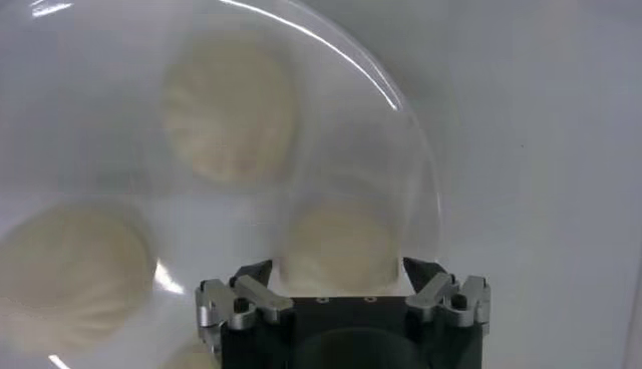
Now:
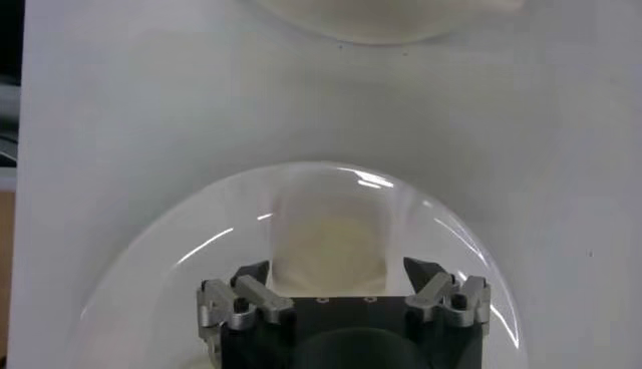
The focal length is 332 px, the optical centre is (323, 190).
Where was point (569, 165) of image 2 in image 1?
[513, 45]
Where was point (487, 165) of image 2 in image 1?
[424, 30]
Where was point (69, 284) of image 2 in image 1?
out of view
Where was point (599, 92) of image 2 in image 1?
out of view
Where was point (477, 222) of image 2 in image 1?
[408, 92]
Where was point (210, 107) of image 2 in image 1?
out of view
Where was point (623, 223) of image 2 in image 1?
[558, 116]
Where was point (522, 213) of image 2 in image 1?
[457, 89]
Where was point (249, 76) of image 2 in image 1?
out of view
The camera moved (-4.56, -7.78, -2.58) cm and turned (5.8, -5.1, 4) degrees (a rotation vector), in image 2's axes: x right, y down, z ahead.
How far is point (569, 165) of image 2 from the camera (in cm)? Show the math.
Same point in image 1: (513, 45)
Lens distortion: small
Without the rotation = (513, 45) rotated by (-5.8, 5.1, -4) degrees = (536, 63)
Shift in y = 63 - 165 = -102 px
Pixels from centre = 63 - 190 = -127 px
Depth = (focal length * move down - pixels from centre * move ahead) / shift = (332 * (-7.78) - (-127) * (-2.58)) / (-102) = (-2582.96 - 327.66) / (-102) = -2910.62 / (-102) = 28.5 cm
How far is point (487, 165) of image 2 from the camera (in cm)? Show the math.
Same point in image 1: (424, 30)
Lens distortion: small
Without the rotation = (424, 30) rotated by (-5.8, 5.1, -4) degrees = (442, 58)
Shift in y = 58 - 165 = -107 px
Pixels from centre = 58 - 190 = -132 px
Depth = (focal length * move down - pixels from centre * move ahead) / shift = (332 * (-7.78) - (-132) * (-2.58)) / (-107) = (-2582.96 - 340.56) / (-107) = -2923.52 / (-107) = 27.3 cm
